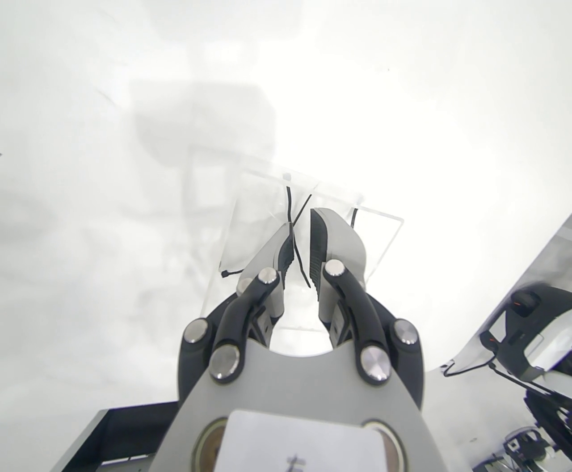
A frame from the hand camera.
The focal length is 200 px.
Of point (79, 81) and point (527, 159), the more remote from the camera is point (527, 159).
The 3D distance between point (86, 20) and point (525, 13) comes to 23cm.
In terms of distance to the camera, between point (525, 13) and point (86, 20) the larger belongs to point (525, 13).
